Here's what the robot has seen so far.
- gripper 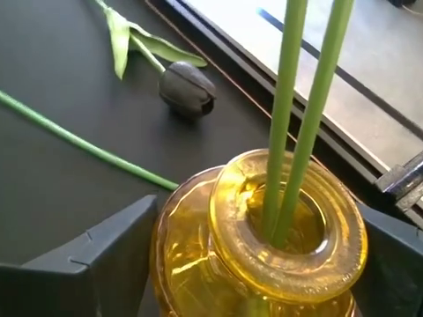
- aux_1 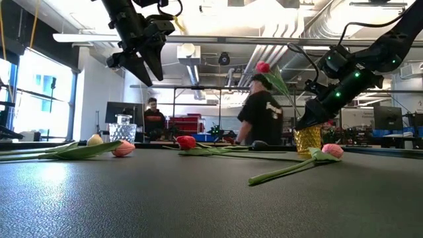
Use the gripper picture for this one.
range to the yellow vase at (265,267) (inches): 2.7
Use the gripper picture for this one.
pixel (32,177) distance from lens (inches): 6.2
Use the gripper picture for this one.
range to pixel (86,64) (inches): 7.9
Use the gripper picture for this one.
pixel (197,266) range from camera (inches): 3.1
